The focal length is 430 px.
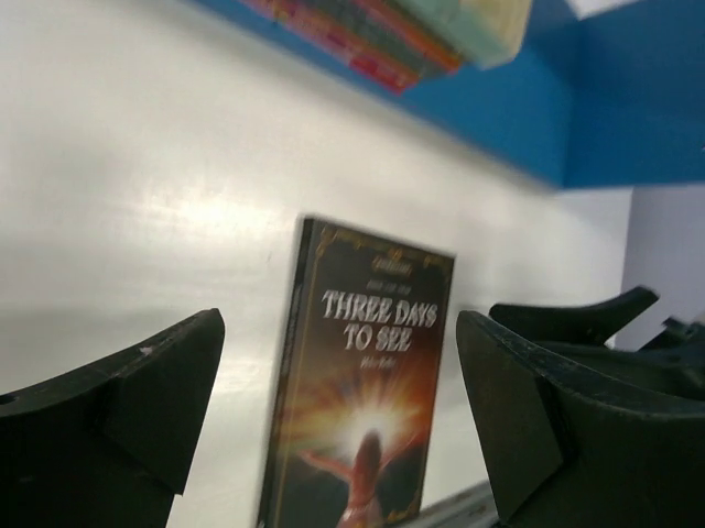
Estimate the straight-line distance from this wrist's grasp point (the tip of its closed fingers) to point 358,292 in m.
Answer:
0.129

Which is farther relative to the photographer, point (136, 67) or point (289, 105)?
point (289, 105)

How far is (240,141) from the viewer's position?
0.224 m

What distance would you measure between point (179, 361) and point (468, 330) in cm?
8.5

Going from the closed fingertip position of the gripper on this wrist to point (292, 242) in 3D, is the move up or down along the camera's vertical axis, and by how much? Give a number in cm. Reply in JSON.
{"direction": "up", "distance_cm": 3.2}

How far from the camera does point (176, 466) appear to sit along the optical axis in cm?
11.2

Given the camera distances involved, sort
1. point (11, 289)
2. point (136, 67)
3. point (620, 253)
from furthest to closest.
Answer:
point (620, 253) → point (136, 67) → point (11, 289)

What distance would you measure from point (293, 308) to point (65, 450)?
182mm

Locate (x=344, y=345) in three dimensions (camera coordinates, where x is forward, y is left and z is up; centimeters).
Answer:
(27.3, 0.7, -4.8)

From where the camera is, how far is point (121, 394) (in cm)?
8.6

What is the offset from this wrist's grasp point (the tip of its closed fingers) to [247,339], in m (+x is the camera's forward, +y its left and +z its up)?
(0.084, 0.053, -0.021)

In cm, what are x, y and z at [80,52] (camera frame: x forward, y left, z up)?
(17.4, 11.2, 8.9)

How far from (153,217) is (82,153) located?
0.038m

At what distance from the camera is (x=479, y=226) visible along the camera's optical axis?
387mm

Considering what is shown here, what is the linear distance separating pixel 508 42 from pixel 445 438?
30.3 centimetres

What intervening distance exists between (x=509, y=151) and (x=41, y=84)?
1.157 feet

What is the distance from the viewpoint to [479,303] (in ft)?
1.299

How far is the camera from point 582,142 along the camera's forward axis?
465mm

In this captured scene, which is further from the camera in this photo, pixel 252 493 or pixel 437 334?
pixel 437 334

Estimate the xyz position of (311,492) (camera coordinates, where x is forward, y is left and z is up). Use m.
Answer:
(0.261, 0.027, -0.136)

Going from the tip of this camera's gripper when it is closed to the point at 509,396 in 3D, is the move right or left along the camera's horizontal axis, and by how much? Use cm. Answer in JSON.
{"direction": "right", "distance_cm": 4.2}

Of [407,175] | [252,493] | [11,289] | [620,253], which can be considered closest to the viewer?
[11,289]

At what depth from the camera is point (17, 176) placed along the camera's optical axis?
16.2cm

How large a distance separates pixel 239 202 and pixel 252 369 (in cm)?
9.1

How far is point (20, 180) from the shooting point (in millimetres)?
163

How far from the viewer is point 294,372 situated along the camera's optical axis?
0.822ft
